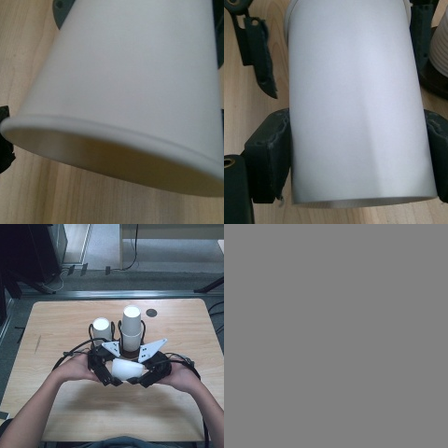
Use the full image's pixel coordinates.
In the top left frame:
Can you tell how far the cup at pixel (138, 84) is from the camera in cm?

5.2 cm or so.

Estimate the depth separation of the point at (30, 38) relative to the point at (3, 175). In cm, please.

4.1 cm behind.

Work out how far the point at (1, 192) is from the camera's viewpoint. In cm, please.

Estimated at 14.4 cm.

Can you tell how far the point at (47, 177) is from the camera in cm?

The point at (47, 177) sits about 15.7 cm away.

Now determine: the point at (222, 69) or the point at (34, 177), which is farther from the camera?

The farther one is the point at (222, 69).

